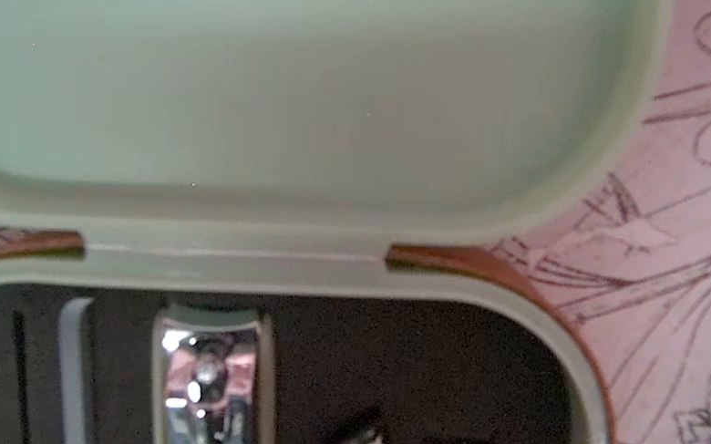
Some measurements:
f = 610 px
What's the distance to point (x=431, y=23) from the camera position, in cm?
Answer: around 10 cm
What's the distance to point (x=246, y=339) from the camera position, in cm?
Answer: around 9 cm
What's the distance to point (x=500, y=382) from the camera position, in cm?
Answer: around 9 cm
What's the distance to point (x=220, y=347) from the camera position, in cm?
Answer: around 9 cm
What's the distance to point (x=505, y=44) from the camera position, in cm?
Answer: around 10 cm
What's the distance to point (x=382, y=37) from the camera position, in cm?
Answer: around 10 cm
